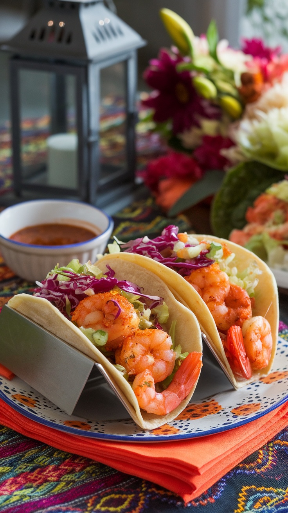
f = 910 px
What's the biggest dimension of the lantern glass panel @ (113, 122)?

5.0 inches

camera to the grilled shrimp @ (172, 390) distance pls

23.7 inches

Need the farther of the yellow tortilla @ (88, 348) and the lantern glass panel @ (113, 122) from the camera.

the lantern glass panel

